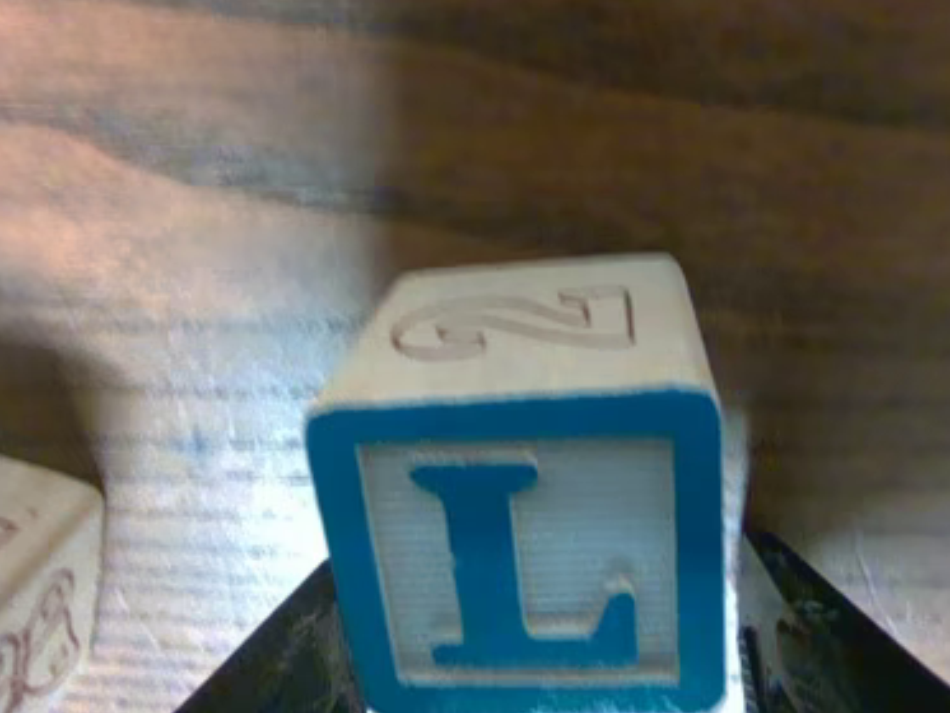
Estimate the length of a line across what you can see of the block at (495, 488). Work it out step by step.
Physical span ≈ 2.9 cm
Edge pixels: (315, 493), (720, 482)
Span in the image = √((720 - 315)² + (493 - 482)²) = 405 px
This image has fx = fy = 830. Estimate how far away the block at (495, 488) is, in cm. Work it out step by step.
Distance from the camera = focal length × physical span / span in the image = 830 × 2.9 / 405 = 5.9 cm
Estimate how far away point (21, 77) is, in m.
0.083
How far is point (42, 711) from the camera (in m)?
0.097
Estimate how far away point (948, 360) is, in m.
0.085
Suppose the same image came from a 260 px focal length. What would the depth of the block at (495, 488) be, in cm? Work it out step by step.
Distance from the camera = focal length × physical span / span in the image = 260 × 2.9 / 405 = 1.9 cm
